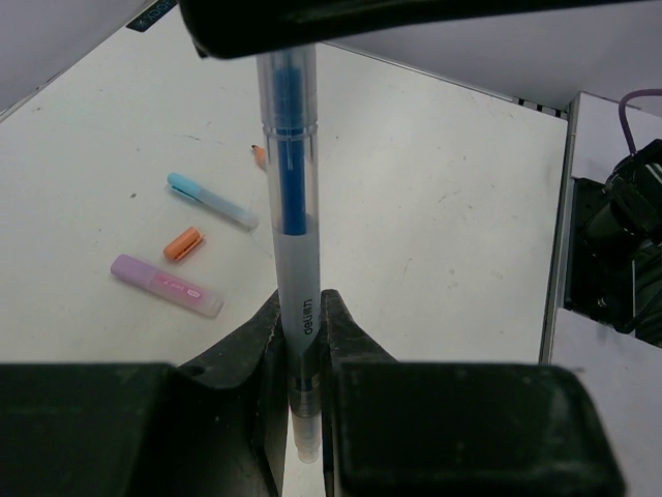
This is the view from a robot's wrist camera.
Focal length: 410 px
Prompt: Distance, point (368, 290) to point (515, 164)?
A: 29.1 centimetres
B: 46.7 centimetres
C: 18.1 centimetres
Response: A

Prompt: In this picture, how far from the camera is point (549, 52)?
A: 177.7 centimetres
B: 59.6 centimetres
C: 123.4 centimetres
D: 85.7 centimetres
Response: B

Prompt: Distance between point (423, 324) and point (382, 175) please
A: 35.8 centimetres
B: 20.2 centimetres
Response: B

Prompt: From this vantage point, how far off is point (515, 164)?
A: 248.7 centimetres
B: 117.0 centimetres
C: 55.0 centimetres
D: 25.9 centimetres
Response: C

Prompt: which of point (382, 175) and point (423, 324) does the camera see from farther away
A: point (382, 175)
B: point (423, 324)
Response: A

